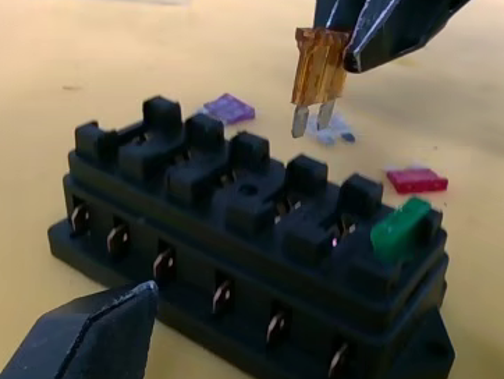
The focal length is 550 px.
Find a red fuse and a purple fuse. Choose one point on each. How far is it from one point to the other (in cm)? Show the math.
Red fuse: pixel (415, 181), depth: about 18.7 cm
Purple fuse: pixel (227, 109), depth: about 21.6 cm
Offset across the image: about 7.5 cm
Depth offset = 21.6 - 18.7 = 2.9 cm
Distance = sqrt(offset across the image^2 + depth offset^2) = sqrt(7.5^2 + 2.9^2) = 8.0 cm
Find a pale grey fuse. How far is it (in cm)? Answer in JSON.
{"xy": [336, 134], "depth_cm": 21.6}
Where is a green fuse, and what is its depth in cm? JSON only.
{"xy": [403, 225], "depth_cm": 11.0}
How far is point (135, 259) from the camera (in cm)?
13.5
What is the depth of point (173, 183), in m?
0.12
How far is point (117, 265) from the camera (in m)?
0.14
